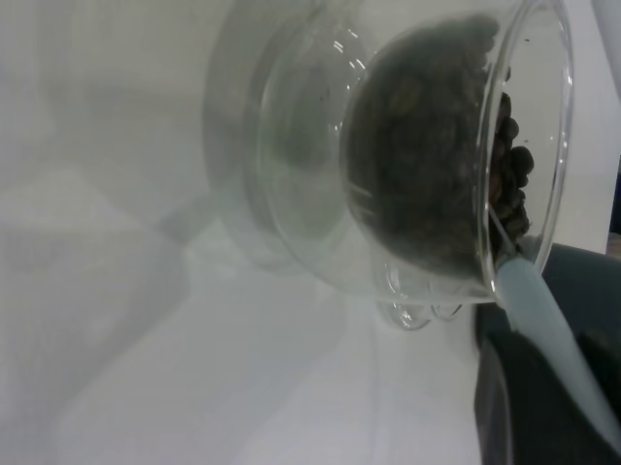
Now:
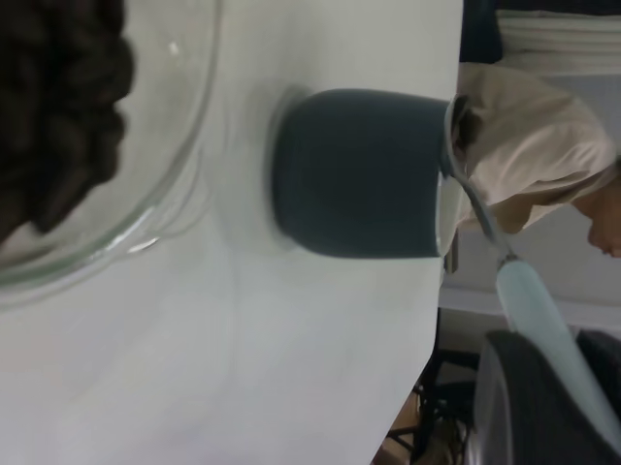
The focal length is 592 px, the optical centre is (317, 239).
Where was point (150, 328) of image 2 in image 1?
[389, 397]
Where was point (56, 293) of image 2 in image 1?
[356, 350]
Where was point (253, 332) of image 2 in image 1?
[440, 429]
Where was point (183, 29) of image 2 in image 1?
hidden
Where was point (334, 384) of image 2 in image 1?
out of view
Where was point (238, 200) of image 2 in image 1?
[450, 315]
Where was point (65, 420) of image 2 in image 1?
[340, 446]
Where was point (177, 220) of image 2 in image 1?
[416, 320]
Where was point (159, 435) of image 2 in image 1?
out of view
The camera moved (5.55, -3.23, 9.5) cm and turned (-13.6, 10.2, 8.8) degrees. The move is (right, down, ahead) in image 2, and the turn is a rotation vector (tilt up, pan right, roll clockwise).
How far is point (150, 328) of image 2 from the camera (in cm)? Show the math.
In image 1: (389, 397)
Lens distortion: small
Without the rotation = (389, 397) rotated by (13.6, -10.2, -8.8) degrees = (294, 248)
Shift in x = 294 - 150 = 144 px
Pixels from centre = 294 - 317 = -23 px
Depth = (focal length * move right - pixels from centre * move ahead) / shift = (592 * 5.55 - (-23) * 9.5) / 144 = (3285.6 - (-218.5)) / 144 = 3504.1 / 144 = 24.3 cm
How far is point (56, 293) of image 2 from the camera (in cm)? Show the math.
In image 1: (356, 350)
Lens distortion: small
Without the rotation = (356, 350) rotated by (13.6, -10.2, -8.8) degrees = (256, 209)
Shift in x = 256 - 56 = 200 px
Pixels from centre = 256 - 317 = -61 px
Depth = (focal length * move right - pixels from centre * move ahead) / shift = (592 * 5.55 - (-61) * 9.5) / 200 = (3285.6 - (-579.5)) / 200 = 3865.1 / 200 = 19.3 cm
